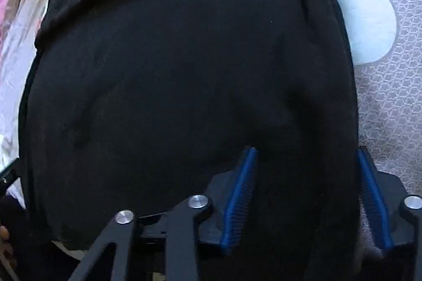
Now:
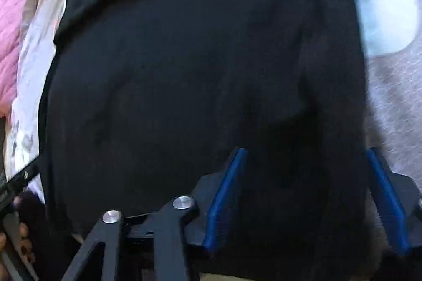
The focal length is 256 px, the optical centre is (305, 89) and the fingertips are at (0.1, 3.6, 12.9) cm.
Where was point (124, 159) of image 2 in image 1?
[107, 163]
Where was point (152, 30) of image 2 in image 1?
[134, 35]
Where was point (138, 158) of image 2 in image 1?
[121, 161]
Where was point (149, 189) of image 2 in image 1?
[132, 193]
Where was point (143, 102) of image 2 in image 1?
[126, 107]
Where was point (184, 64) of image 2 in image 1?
[167, 71]
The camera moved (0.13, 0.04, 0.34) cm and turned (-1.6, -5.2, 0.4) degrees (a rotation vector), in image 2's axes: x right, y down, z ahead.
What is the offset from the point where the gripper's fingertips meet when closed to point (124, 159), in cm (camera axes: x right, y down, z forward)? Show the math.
In image 1: (107, 163)
Lens distortion: too large to triangulate
Depth by eye ≈ 14.7 cm
Right of the camera ≈ -13.2 cm
Down from the camera ≈ 5.1 cm
Offset = (right, down, depth) - fingertips = (-13.2, 5.1, 14.7) - (0.1, 3.6, 12.9) = (-13.3, 1.5, 1.8) cm
Between the fingers? no
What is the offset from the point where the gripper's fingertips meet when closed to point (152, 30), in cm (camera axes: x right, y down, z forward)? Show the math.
In image 1: (134, 35)
Lens distortion: too large to triangulate
Depth by eye ≈ 16.8 cm
Right of the camera ≈ -11.8 cm
Down from the camera ≈ -4.5 cm
Offset = (right, down, depth) - fingertips = (-11.8, -4.5, 16.8) - (0.1, 3.6, 12.9) = (-11.9, -8.1, 3.9) cm
Between the fingers? no
